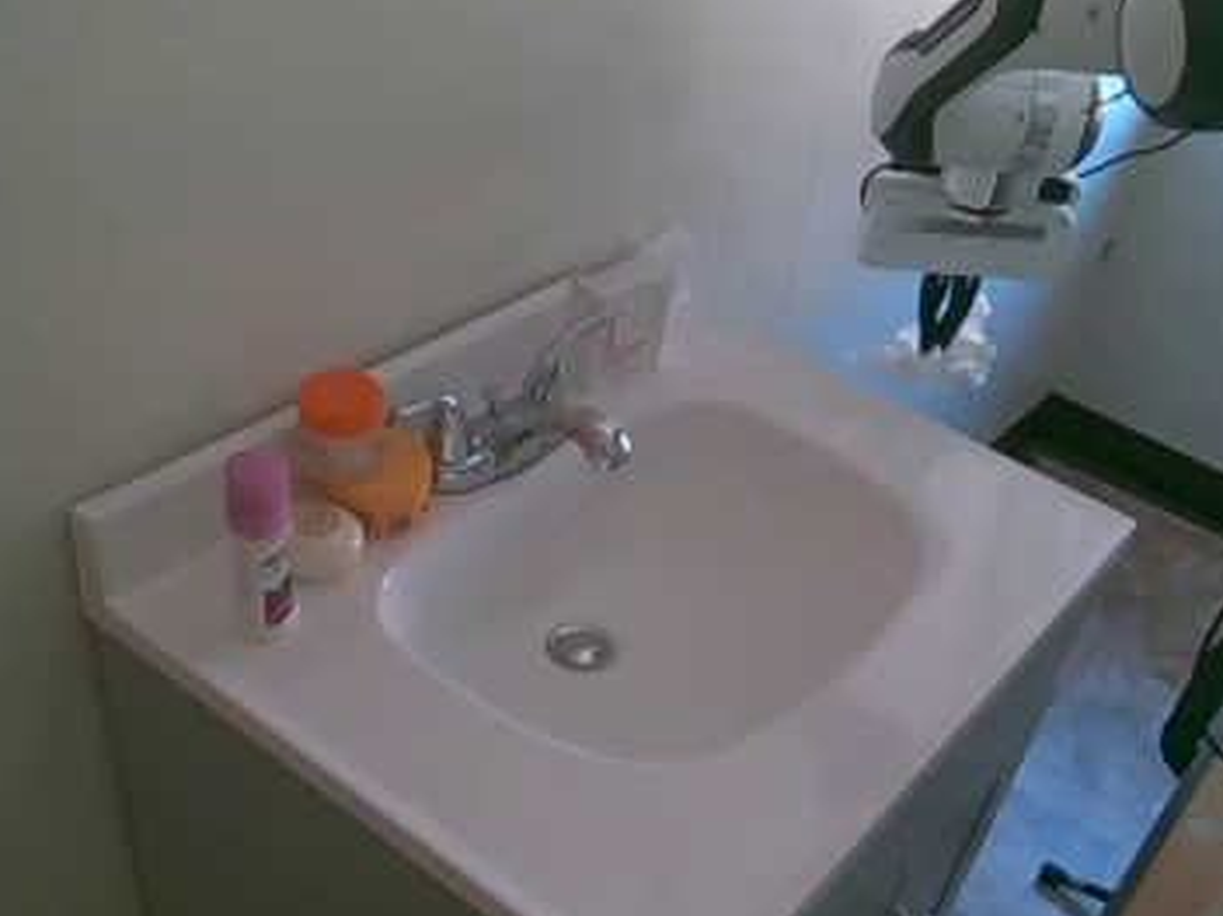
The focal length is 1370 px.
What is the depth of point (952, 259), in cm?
125.4
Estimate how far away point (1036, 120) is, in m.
1.06
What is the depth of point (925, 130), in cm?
104.8
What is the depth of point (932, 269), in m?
1.26
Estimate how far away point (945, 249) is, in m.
1.25
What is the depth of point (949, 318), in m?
1.30
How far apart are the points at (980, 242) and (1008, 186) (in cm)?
6.5
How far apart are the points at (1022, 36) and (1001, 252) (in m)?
0.35
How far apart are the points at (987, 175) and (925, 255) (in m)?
0.10
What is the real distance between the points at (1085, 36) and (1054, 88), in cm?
16.9
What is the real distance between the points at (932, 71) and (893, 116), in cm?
5.5
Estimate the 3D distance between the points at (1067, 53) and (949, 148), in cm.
16.3
